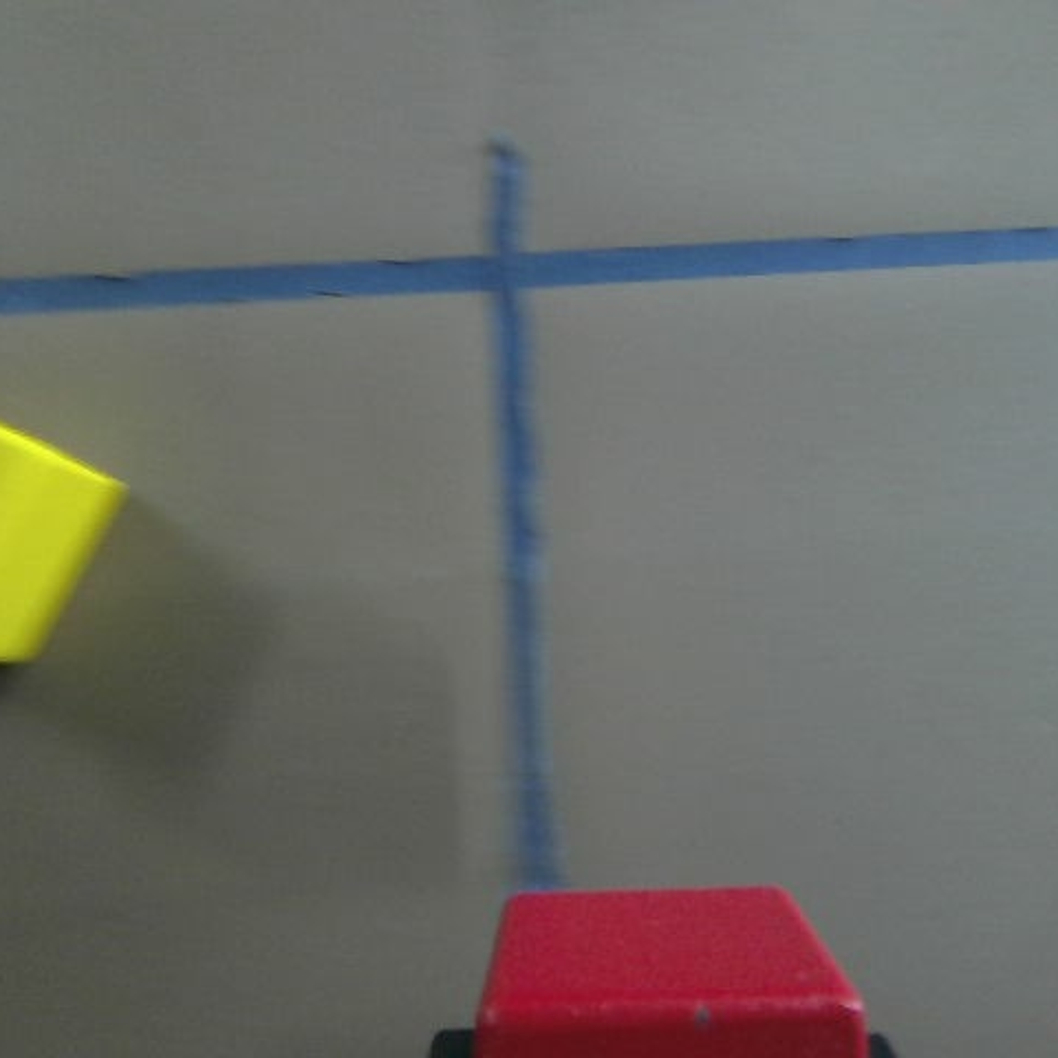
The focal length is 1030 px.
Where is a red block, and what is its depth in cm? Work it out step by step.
Location: (655, 970)
Opposite edges: (490, 973), (840, 973)
Size in the image = 840 - 490 = 350 px
Real size ≈ 4.6 cm
Depth = focal length × real size / size in the image = 1030 × 4.6 / 350 = 13.5 cm
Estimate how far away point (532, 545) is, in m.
0.27
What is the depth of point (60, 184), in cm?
26.4
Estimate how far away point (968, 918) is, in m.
0.28
